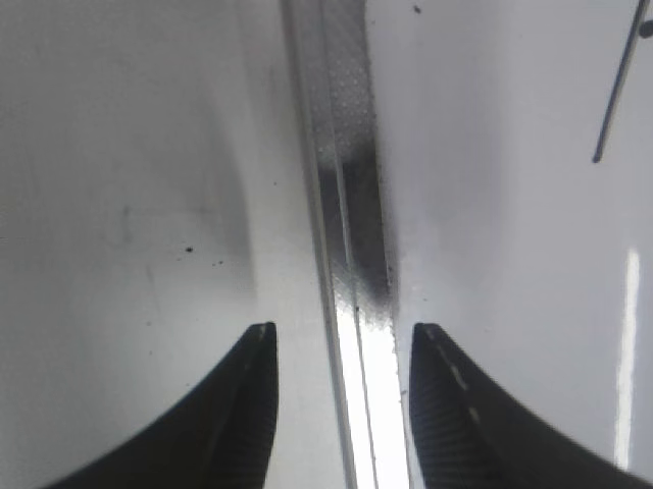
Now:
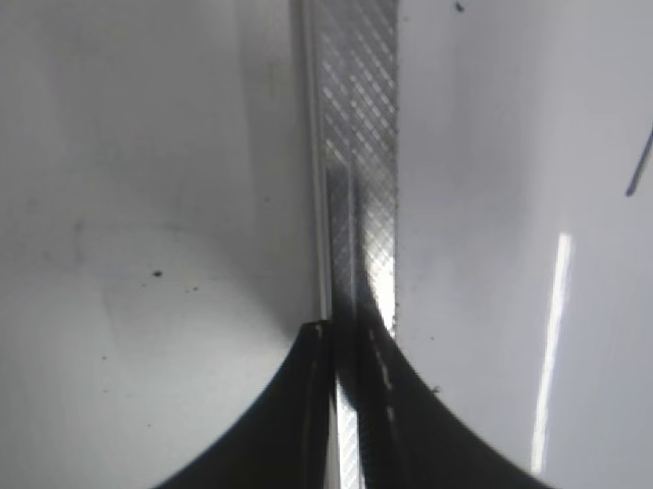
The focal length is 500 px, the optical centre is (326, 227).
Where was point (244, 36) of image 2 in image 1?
[248, 48]
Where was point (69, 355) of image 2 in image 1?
[121, 316]
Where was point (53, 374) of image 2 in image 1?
[108, 333]
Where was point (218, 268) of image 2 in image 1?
[237, 240]
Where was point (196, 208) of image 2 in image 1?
[217, 189]
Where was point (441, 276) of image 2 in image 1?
[428, 244]
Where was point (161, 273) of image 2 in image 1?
[192, 249]
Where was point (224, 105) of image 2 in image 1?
[236, 104]
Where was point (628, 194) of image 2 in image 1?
[594, 160]
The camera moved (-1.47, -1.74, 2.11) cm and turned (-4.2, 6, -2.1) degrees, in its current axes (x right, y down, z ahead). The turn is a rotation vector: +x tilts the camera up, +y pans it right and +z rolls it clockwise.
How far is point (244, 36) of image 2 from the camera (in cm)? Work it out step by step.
Match in image 1: (248, 48)
Lens distortion: small
Without the rotation = (248, 48) rotated by (4.2, -6, 2.1) degrees = (198, -3)
Parallax in x = 198 - 244 = -46 px
Pixels from centre = 198 - 326 = -128 px
Depth = (focal length * move right - pixels from centre * move ahead) / parallax = (500 * (-1.47) - (-128) * 2.11) / (-46) = (-735 - (-270.08)) / (-46) = -464.92 / (-46) = 10.1 cm
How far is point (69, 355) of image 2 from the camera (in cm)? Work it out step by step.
Match in image 1: (121, 316)
Lens distortion: small
Without the rotation = (121, 316) rotated by (4.2, -6, 2.1) degrees = (57, 273)
Parallax in y = 273 - 355 = -82 px
Pixels from centre = 273 - 227 = 46 px
Depth = (focal length * move down - pixels from centre * move ahead) / parallax = (500 * (-1.74) - 46 * 2.11) / (-82) = (-870 - 97.06) / (-82) = -967.06 / (-82) = 11.8 cm
